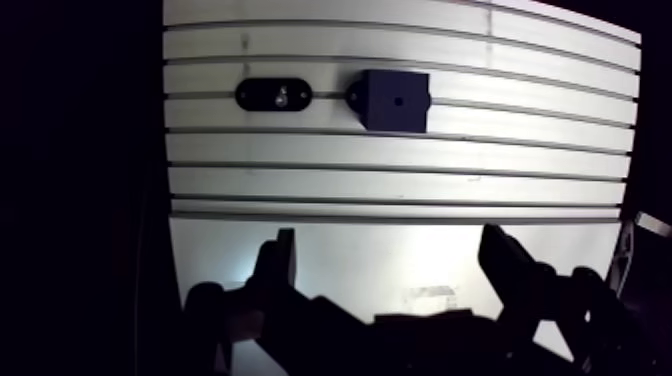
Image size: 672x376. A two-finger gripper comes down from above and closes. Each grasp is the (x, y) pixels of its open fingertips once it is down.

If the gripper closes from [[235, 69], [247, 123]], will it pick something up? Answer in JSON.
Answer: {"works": false, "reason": "off_balance"}

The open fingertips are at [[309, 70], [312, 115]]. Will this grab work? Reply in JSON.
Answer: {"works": false, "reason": "slips"}

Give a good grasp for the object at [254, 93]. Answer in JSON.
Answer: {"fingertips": [[271, 116], [291, 73]]}

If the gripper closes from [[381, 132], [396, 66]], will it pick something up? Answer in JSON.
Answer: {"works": true}

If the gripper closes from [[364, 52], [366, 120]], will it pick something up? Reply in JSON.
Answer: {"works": false, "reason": "finger_hits_object"}

